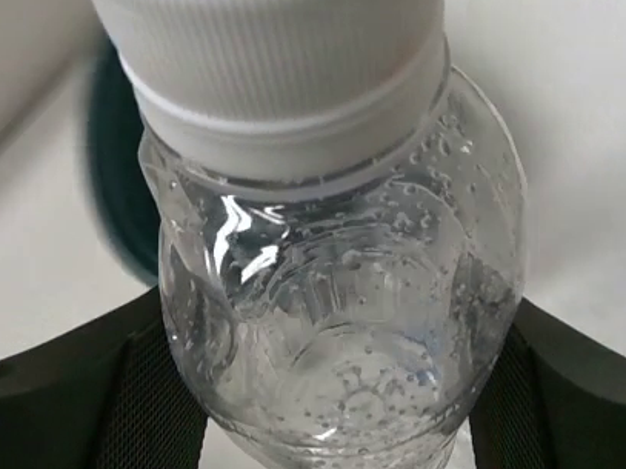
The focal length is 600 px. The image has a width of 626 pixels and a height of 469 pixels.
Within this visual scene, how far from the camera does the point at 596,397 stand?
6.0cm

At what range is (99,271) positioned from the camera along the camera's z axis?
2.590 feet

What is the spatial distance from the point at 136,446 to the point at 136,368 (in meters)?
0.011

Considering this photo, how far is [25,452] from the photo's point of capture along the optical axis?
6.2 centimetres

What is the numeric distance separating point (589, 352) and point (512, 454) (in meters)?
0.018

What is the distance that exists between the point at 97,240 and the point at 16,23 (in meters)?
0.271

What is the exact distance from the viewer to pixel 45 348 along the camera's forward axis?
0.091 m

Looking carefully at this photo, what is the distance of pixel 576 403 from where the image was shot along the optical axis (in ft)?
0.200

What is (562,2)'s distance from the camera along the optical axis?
0.490 meters

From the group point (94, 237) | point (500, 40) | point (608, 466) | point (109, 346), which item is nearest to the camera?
point (608, 466)

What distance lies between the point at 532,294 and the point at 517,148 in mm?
129

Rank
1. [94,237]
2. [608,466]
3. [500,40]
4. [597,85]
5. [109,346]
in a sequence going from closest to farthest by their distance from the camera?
[608,466]
[109,346]
[597,85]
[500,40]
[94,237]

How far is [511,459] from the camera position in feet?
0.284

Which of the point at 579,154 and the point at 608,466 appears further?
the point at 579,154

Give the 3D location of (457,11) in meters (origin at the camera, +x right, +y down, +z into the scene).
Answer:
(0.135, -0.208, 0.538)

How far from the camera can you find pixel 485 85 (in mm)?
528

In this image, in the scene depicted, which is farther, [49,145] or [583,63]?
[49,145]

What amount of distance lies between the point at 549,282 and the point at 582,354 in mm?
453

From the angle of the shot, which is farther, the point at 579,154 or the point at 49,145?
the point at 49,145

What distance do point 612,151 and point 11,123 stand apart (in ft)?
2.470

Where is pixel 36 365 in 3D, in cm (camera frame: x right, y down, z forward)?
(-3.6, 1.7, 8.2)

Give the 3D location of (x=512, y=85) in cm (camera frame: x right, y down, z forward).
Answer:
(17.8, -13.3, 51.4)

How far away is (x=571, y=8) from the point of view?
1.596ft
